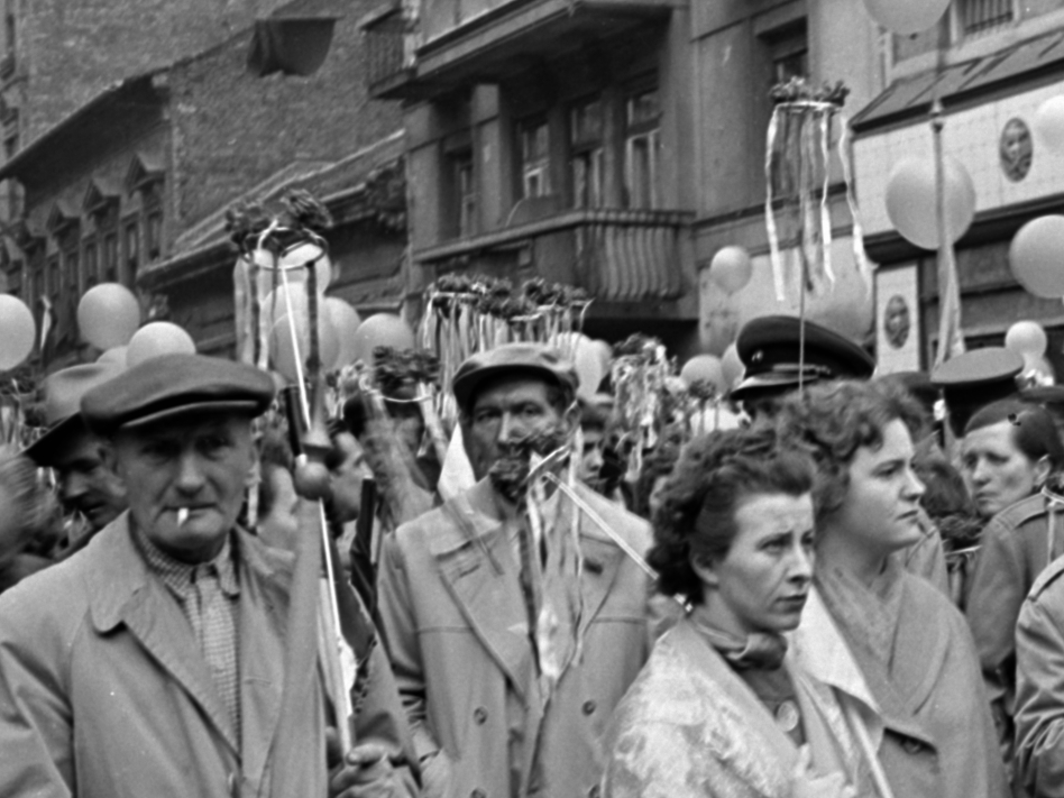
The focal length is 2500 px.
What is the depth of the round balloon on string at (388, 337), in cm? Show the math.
Opposite edges: (355, 336), (414, 336)
True size ≈ 35.3 cm
Apparent size = 414 − 355 = 59 px
Distance = focal length × true size ÷ apparent size = 2500 × 35.3 ÷ 59 = 1495.8 cm
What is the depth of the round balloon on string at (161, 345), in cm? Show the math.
Opposite edges: (125, 356), (194, 341)
True size ≈ 38.2 cm
Apparent size = √((194 − 125)² + (356 − 341)²) = 71 px
Distance = focal length × true size ÷ apparent size = 2500 × 38.2 ÷ 71 = 1345.1 cm
